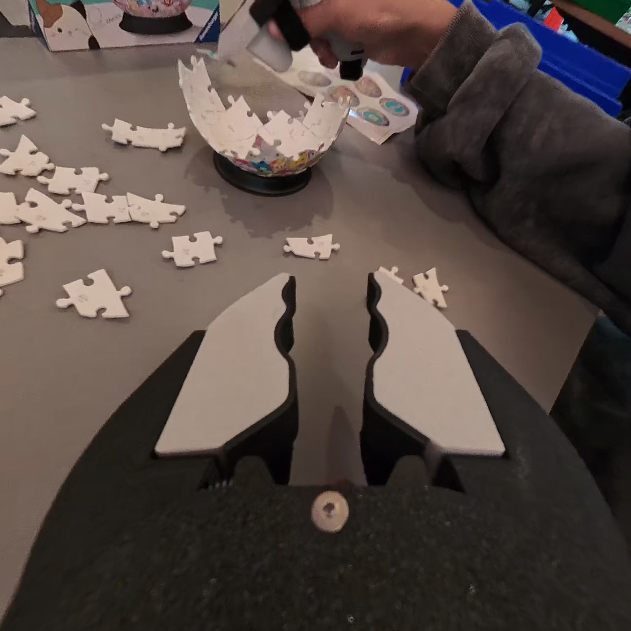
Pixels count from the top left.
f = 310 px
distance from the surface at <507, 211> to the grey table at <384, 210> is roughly 12.8 centimetres
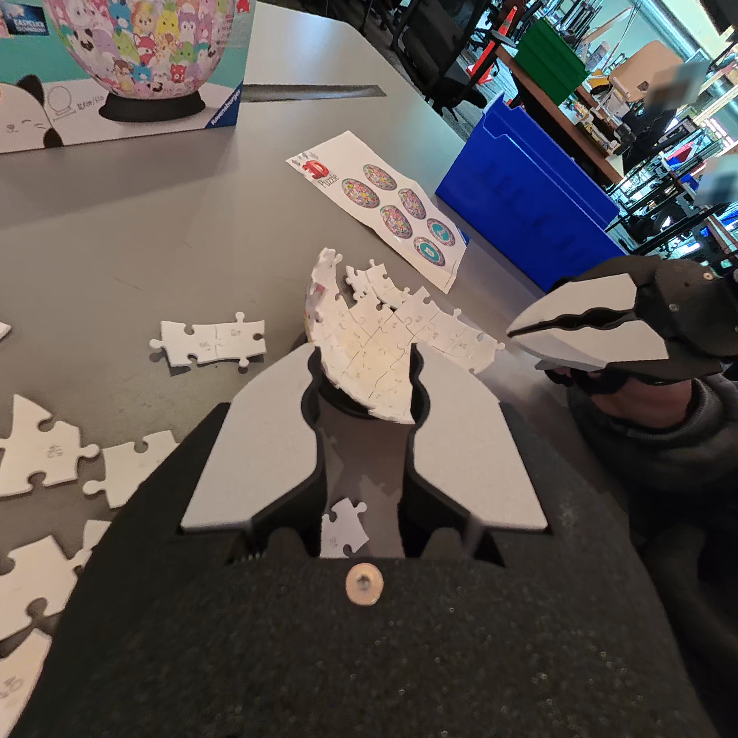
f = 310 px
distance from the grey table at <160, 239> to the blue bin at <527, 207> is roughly 41.2 centimetres
